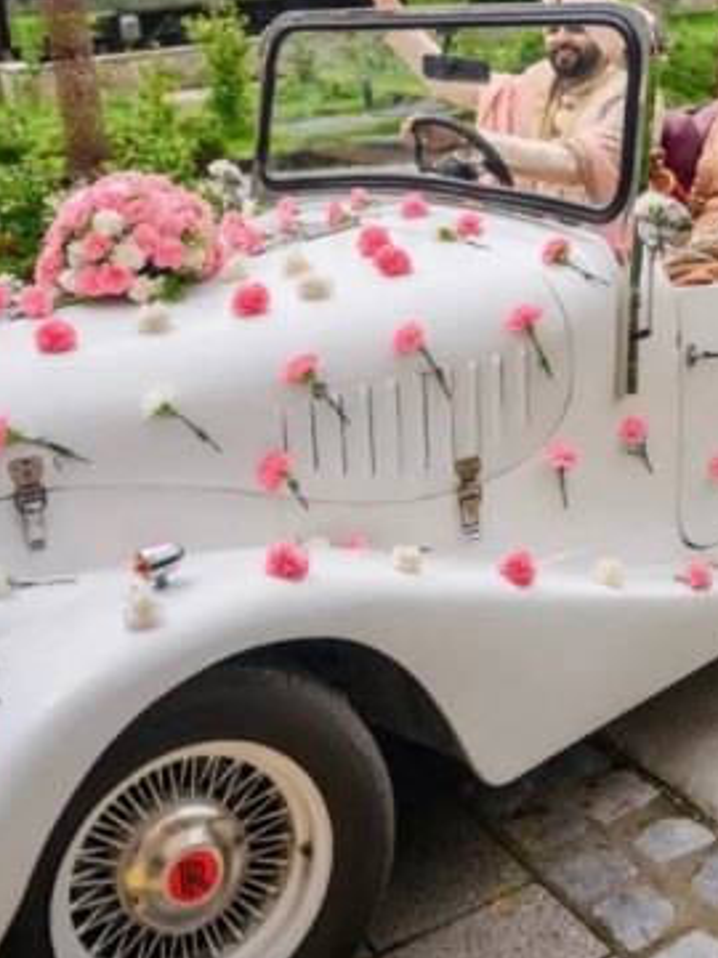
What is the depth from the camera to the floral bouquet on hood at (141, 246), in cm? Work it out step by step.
Edge pixels: (39, 254), (225, 254)
Real span across the line of sight ≈ 37.2 cm
Span in the image = 225 − 39 = 186 px
Focal length ≈ 1450 px
Distance from the camera = focal length × real span / span in the image = 1450 × 37.2 / 186 = 290.0 cm
